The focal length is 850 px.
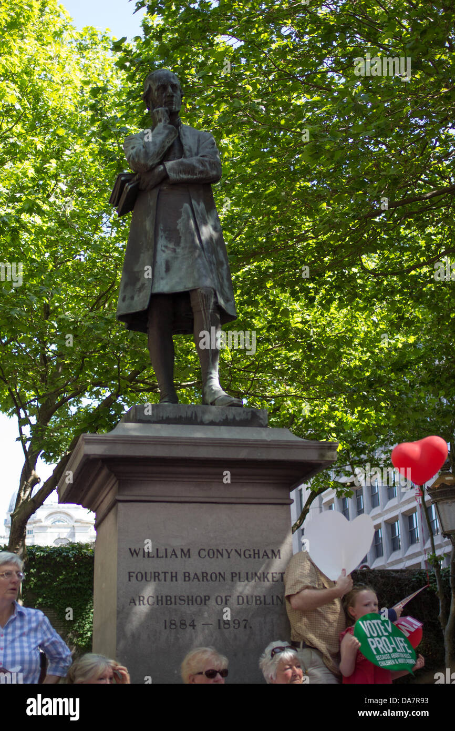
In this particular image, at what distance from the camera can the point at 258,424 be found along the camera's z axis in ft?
18.1

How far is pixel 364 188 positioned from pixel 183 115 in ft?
10.6

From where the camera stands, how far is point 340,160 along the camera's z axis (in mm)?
11031

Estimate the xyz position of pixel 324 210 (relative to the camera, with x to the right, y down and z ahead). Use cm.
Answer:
(153, -245, 1343)

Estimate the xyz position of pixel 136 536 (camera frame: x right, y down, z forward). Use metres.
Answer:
(-0.54, 1.01, 5.04)

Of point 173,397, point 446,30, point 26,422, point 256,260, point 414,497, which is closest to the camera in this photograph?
point 173,397

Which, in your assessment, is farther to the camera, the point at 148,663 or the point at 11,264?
the point at 11,264

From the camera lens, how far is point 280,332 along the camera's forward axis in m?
16.3

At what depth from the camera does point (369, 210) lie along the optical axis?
12320mm

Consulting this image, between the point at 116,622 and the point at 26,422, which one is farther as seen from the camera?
the point at 26,422

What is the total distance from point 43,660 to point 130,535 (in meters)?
0.85

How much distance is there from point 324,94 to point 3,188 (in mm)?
7716

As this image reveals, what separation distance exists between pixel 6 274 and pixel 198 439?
12.0m

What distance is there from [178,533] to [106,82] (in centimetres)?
1876

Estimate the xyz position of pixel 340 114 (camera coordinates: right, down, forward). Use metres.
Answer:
(1.46, -3.23, 10.97)

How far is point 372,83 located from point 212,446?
7.50 metres

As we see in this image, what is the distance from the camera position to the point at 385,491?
4609cm

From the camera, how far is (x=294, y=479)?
548cm

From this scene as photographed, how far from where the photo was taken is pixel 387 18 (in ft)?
40.6

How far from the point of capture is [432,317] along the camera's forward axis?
54.7ft

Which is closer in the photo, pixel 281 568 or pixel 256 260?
pixel 281 568

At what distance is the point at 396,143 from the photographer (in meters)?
11.7

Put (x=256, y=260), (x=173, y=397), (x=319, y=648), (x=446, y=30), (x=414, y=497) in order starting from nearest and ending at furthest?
(x=319, y=648) < (x=173, y=397) < (x=446, y=30) < (x=256, y=260) < (x=414, y=497)
